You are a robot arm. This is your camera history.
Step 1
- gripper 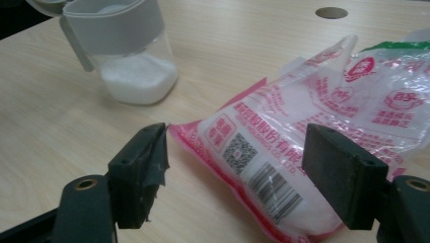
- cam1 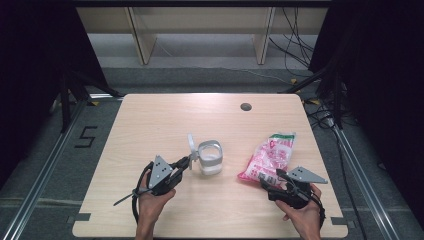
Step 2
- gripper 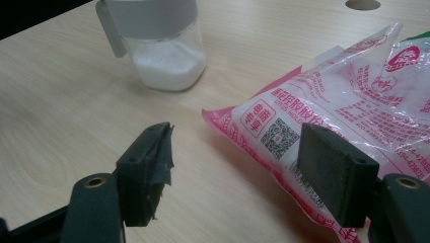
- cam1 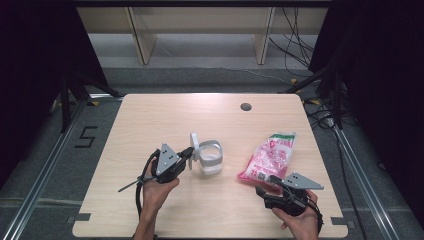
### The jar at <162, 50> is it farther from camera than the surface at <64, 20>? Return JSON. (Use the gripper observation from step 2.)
{"result": false}

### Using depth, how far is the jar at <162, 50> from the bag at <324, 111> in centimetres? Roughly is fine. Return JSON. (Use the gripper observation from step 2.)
{"result_cm": 16}

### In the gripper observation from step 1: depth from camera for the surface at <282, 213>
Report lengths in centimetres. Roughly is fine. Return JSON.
{"result_cm": 12}

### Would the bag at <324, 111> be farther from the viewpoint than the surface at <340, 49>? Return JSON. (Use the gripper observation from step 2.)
{"result": false}

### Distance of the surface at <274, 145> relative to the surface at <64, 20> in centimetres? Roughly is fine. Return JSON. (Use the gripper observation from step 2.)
{"result_cm": 53}

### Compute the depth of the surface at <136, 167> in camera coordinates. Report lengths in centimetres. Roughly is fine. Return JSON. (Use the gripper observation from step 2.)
{"result_cm": 7}

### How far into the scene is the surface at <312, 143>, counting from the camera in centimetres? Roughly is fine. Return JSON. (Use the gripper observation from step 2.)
{"result_cm": 9}

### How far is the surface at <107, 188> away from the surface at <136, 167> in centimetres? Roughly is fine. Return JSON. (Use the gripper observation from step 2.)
{"result_cm": 1}

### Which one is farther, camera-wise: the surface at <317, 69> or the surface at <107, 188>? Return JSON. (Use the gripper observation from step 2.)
{"result": "surface at <317, 69>"}

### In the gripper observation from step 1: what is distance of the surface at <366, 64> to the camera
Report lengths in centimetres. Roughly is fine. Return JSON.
{"result_cm": 17}

